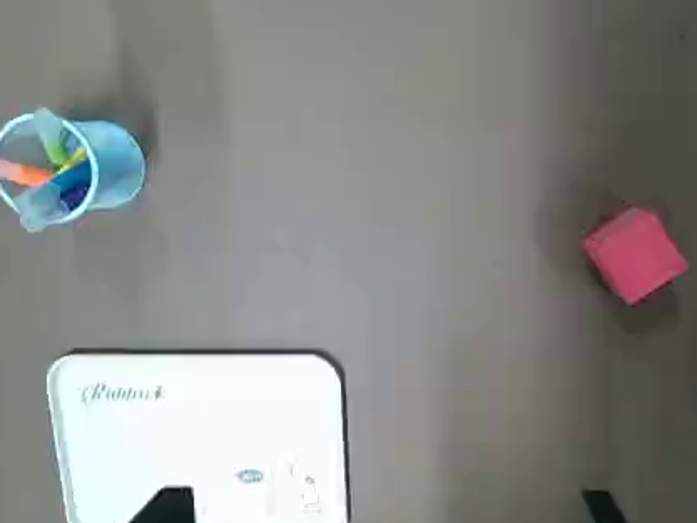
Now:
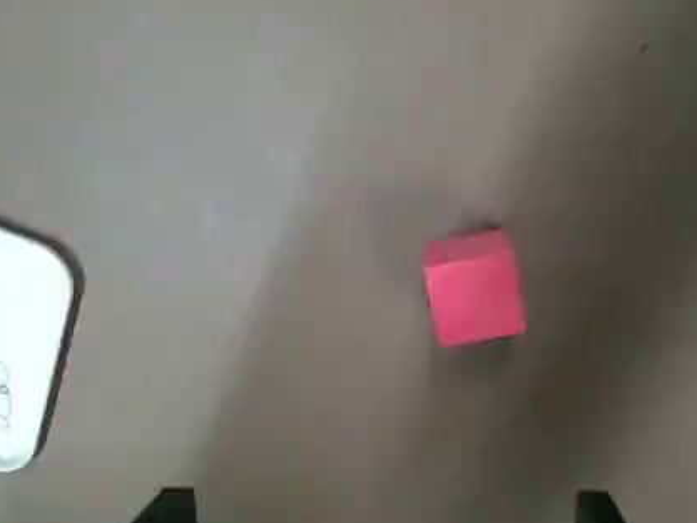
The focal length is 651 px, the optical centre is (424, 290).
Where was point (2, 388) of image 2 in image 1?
[308, 480]
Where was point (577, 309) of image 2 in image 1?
out of view
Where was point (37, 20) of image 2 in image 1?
[264, 201]
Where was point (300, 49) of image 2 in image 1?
[442, 144]
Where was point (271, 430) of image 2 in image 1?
[517, 433]
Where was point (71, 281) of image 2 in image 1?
[338, 375]
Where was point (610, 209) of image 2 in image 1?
out of view
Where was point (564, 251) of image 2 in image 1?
[683, 205]
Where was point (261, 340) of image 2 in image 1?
[486, 364]
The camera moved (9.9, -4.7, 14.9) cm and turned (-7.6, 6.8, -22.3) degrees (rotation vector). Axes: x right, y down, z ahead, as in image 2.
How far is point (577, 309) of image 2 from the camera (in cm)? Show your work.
Match in image 1: out of view, so can't triangulate
Estimated depth ≈ 49.9 cm
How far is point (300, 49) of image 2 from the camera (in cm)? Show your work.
Match in image 1: (442, 144)
Lens distortion: small
With the camera's turn undone = (442, 144) rotated by (7.6, -6.8, 22.3) degrees = (439, 56)
Disparity in x = 439 − 300 = 139 px
Pixels from centre = 439 − 424 = 15 px
Depth = (focal length × move right − pixels from centre × move ahead) / disparity = (651 × 9.9 − 15 × 14.9) / 139 = (6444.9 − 223.5) / 139 = 6221.4 / 139 = 44.8 cm
